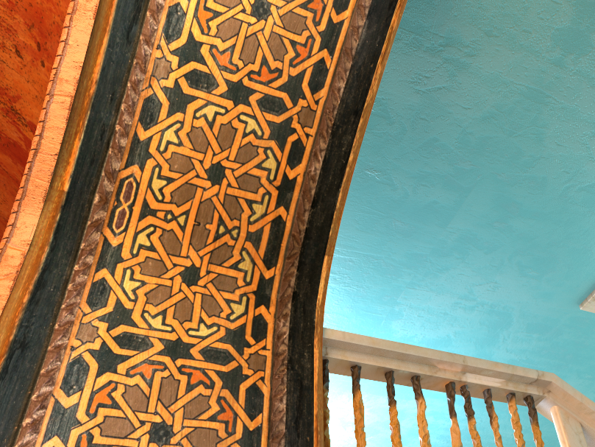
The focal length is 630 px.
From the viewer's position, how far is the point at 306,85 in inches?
112

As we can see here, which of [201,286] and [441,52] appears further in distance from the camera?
[441,52]

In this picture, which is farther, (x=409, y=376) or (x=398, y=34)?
(x=398, y=34)

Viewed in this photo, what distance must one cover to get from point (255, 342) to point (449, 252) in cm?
213

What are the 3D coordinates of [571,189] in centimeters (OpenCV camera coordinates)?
(179, -24, 391)

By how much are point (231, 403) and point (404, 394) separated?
347 centimetres

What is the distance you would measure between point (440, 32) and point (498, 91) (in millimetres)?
502

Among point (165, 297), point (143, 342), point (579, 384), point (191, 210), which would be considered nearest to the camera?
point (143, 342)

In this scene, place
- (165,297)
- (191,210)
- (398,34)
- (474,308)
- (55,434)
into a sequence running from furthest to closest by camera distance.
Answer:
1. (474,308)
2. (398,34)
3. (191,210)
4. (165,297)
5. (55,434)

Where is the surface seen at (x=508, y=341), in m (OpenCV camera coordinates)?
(1.76, 0.98, 4.97)

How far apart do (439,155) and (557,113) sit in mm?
734

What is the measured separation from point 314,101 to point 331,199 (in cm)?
44

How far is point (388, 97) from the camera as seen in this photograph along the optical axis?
3522mm

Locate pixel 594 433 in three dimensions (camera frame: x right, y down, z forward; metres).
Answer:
(1.51, 1.06, 2.89)

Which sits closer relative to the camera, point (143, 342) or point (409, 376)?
point (143, 342)

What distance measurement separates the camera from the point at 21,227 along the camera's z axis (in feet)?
8.44

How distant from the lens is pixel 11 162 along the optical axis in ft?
15.3

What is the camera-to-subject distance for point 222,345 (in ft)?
8.23

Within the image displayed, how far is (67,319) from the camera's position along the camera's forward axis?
2.40 metres

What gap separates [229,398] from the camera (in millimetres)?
2341

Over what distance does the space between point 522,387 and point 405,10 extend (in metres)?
2.00

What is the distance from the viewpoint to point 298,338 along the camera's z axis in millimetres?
2650

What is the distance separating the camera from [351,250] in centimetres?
430
